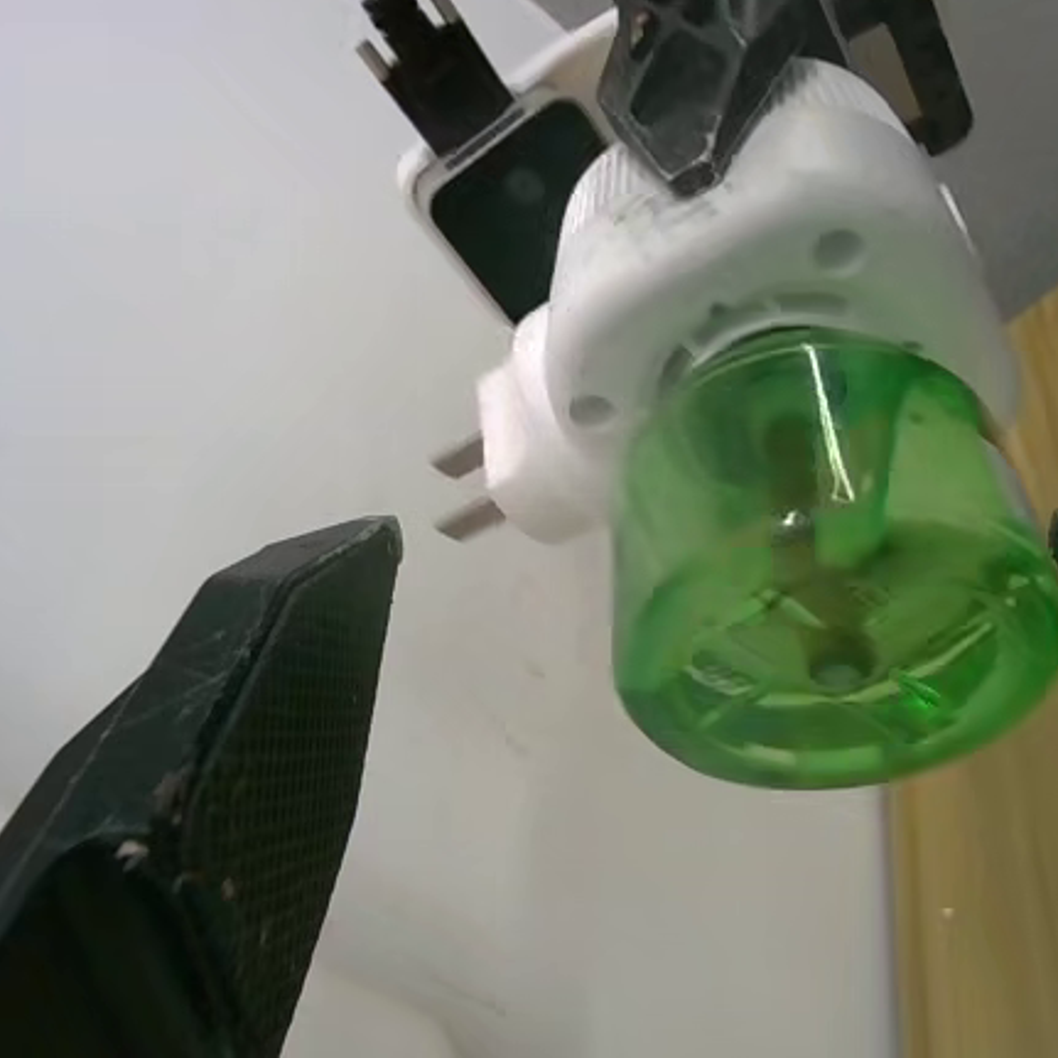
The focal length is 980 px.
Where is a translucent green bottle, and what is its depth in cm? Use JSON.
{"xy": [840, 605], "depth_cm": 9.7}
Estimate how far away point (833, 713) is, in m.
0.10
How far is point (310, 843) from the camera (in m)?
0.07
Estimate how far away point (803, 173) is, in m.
0.10
